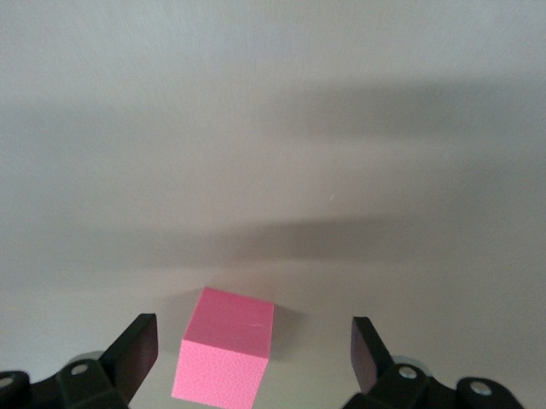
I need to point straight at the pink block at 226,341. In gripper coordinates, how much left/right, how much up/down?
left 0.9 in; down 1.3 in
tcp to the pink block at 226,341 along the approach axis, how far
2.3 in
